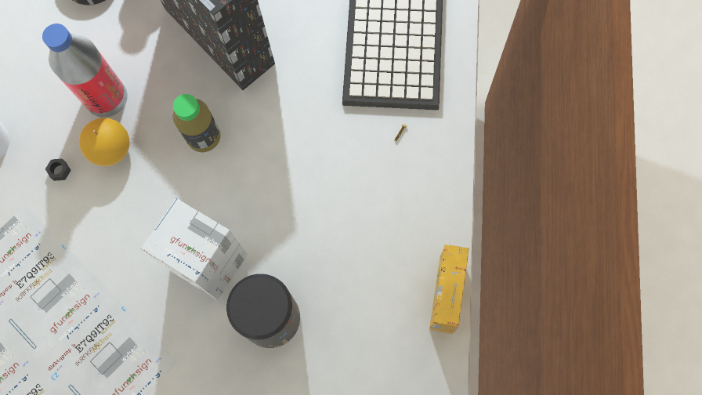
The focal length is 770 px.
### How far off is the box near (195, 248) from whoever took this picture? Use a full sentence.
From the viewpoint of this photo, the box near (195, 248) is 33.8 inches away.

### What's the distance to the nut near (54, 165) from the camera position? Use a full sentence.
The camera sees the nut near (54, 165) at a depth of 40.3 inches.

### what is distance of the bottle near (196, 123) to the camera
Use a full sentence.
The distance from the camera to the bottle near (196, 123) is 37.5 inches.

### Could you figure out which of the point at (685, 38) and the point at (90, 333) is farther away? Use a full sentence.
Comparing the point at (685, 38) with the point at (90, 333), the object at greater depth is the point at (685, 38).

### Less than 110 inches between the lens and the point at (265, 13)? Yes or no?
Yes

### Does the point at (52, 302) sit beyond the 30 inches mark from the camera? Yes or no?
Yes

